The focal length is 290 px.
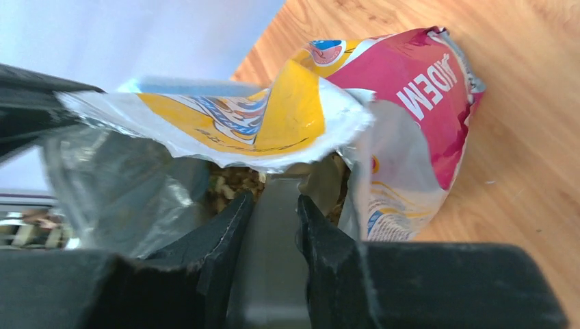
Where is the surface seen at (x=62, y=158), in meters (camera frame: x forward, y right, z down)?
(0.157, -0.121, -0.002)

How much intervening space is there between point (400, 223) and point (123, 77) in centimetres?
55.1

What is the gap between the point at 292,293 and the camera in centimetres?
8.4

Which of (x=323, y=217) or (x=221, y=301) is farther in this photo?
(x=323, y=217)

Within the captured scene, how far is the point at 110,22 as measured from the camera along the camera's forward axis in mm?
459

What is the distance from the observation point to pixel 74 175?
0.17 meters

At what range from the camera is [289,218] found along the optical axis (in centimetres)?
11.9

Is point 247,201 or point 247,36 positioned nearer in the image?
point 247,201

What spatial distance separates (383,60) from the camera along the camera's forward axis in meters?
0.20

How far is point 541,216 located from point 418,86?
16.0 centimetres

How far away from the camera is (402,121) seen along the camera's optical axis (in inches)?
6.93

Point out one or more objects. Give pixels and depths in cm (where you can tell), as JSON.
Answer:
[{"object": "pet food", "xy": [232, 185], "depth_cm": 27.7}, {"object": "clear scoop", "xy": [274, 226]}]

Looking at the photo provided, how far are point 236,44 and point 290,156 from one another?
0.53 metres

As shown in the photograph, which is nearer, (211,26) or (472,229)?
(472,229)

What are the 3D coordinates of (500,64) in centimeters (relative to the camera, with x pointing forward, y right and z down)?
(27.6, 20.3, -9.3)

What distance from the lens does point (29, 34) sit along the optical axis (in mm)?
431

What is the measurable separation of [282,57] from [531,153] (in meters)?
0.37

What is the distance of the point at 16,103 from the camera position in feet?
0.38
